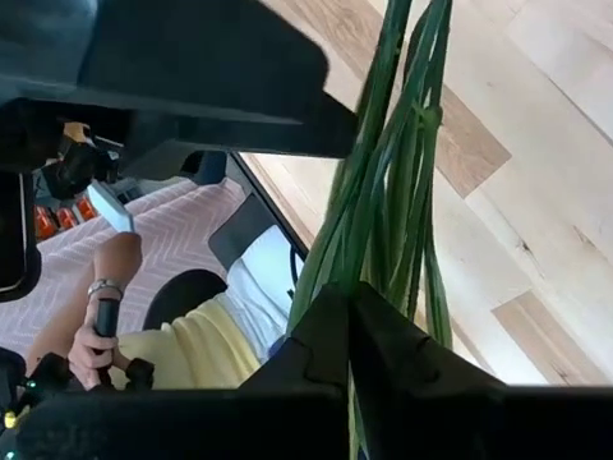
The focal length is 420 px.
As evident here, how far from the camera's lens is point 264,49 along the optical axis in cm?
6.4

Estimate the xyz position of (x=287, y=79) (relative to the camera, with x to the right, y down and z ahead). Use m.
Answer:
(-0.003, -0.024, 0.065)

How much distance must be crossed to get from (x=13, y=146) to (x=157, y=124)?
0.126 feet

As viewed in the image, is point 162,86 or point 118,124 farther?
point 118,124

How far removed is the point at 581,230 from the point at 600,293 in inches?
1.55

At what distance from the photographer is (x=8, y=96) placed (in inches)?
2.73

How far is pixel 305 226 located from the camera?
0.44 meters

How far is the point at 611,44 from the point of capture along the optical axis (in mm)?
193

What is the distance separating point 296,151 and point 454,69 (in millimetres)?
193

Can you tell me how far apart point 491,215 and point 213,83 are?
0.820 feet

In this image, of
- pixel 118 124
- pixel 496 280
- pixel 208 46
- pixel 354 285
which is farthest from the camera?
pixel 496 280

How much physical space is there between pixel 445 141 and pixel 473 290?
113 mm

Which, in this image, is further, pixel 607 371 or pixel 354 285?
pixel 607 371

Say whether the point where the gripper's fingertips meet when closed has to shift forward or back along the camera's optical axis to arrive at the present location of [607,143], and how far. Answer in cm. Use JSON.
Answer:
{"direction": "forward", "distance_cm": 9.9}

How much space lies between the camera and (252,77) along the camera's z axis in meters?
0.07

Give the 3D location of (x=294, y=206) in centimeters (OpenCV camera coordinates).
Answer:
(-1.3, -2.6, 44.7)

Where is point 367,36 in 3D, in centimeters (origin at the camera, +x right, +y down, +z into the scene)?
(4.4, -14.0, 29.6)

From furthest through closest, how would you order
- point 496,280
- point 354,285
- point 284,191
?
point 284,191, point 496,280, point 354,285

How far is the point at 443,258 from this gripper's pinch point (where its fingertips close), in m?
0.23

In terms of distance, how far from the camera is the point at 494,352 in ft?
1.02

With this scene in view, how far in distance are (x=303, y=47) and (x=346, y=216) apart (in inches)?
1.89

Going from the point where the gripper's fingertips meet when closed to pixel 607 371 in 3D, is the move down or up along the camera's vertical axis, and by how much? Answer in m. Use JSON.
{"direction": "down", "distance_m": 0.068}

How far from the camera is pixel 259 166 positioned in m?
0.47

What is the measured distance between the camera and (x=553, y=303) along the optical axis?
0.26 meters

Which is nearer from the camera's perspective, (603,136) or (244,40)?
(244,40)

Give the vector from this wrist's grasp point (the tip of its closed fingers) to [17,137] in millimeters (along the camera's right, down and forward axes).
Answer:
(-90, -44, 3)

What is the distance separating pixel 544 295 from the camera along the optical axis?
0.866 ft
